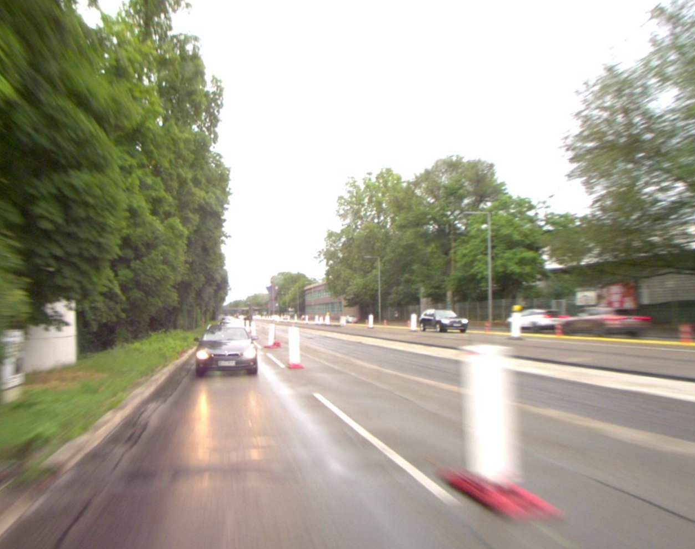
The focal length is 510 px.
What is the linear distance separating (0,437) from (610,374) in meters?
13.7

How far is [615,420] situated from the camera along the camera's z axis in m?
9.02

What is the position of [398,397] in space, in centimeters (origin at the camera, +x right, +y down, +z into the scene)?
(98, 267, 1133)

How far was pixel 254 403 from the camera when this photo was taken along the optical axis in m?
10.5

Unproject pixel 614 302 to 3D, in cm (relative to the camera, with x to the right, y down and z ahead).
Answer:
(1747, 220, 4055)

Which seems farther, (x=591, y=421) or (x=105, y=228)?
(x=105, y=228)

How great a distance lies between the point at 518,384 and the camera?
43.9ft

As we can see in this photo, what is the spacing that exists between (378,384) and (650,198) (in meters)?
20.3

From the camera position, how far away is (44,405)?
25.4 ft

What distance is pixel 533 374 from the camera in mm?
15356

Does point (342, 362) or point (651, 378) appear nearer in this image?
point (651, 378)

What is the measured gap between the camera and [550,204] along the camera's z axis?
5445 centimetres

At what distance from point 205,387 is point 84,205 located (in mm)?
5285

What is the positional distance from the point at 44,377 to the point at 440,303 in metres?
65.1

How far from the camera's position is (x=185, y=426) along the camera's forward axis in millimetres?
7546

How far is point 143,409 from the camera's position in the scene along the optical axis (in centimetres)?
893

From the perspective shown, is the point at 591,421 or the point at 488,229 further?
the point at 488,229

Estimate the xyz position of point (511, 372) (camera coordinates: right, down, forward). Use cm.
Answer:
(446, 288, 1601)

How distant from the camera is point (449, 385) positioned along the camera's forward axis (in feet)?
43.3

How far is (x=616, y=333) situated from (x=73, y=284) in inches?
1008

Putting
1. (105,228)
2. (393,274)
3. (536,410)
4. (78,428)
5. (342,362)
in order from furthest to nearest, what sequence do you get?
(393,274) > (342,362) > (105,228) > (536,410) > (78,428)

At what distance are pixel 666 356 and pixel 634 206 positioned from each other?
43.6 feet

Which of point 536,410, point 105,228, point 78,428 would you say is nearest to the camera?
point 78,428
